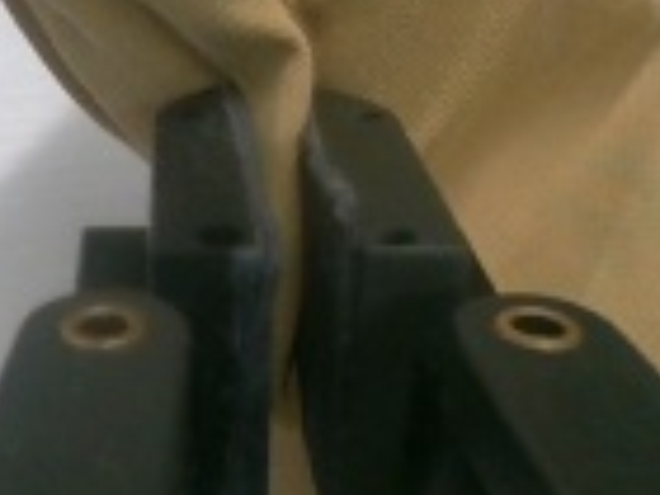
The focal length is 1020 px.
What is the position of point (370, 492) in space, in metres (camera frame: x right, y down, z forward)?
(0.003, 0.019, 0.080)

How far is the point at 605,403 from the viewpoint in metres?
0.067

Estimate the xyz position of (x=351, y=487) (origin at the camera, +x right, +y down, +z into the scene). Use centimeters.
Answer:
(0.1, 1.9, 8.0)

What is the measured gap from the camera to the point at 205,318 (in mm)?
81

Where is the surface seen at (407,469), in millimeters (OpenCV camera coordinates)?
(6, 17, 80)

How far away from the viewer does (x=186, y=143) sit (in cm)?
9.2

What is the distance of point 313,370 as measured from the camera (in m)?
0.088

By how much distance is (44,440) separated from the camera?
61 mm

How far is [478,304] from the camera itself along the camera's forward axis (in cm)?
7.7

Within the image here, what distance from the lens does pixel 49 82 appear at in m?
0.204

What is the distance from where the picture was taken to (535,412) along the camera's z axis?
6.4cm

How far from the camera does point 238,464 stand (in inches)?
3.37

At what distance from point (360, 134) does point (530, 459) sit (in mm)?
44
